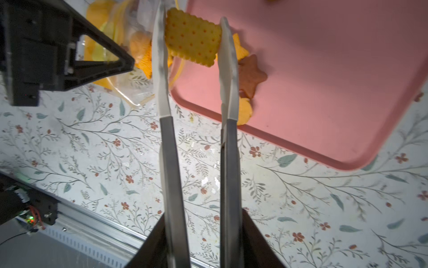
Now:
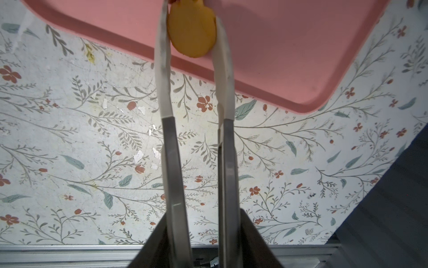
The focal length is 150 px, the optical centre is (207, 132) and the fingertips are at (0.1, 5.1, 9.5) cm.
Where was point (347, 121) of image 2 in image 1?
[406, 186]
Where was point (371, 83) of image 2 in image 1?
out of view
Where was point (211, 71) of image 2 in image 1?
[260, 131]
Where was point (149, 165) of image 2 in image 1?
[210, 189]
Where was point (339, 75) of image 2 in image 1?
[379, 142]
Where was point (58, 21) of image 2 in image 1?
[182, 103]
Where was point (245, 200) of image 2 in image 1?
[288, 244]
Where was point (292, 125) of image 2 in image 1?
[335, 179]
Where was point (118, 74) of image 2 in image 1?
[203, 129]
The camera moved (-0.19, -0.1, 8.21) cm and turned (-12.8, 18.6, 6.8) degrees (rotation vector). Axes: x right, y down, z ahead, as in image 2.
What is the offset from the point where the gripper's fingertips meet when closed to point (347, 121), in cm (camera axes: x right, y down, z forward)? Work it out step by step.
Same point in image 1: (406, 186)
Lens distortion: small
Corrected for the turn = (406, 186) rotated by (12.8, -18.6, -6.8) degrees = (308, 127)
Parallax in x = 308 - 347 = -39 px
Pixels from centre = 308 - 207 = 101 px
Depth = (focal length · move right - pixels from centre · move ahead) / parallax = (150 · (-0.19) - 101 · 8.21) / (-39) = (-28.5 - 829.21) / (-39) = -857.71 / (-39) = 22.0 cm
Right of the camera = (x - centre x) · depth / focal length = (347 - 207) · 22.0 / 150 = 20.5 cm
Down from the camera = (y - centre y) · depth / focal length = (121 - 132) · 22.0 / 150 = -1.6 cm
From the fingertips = (right, down, depth) - fingertips = (20.5, -1.6, 22.0) - (0.1, 5.1, 9.5) = (20.4, -6.7, 12.5) cm
Between the fingers? no
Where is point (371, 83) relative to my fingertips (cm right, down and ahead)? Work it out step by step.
Same point in image 1: out of view, so can't triangulate
Depth by eye ≈ 19.8 cm
Right of the camera ≈ 21.8 cm
Down from the camera ≈ -5.9 cm
From the fingertips = (right, down, depth) - fingertips = (21.8, -5.9, 19.8) - (0.1, 5.1, 9.5) = (21.7, -11.0, 10.3) cm
Between the fingers? no
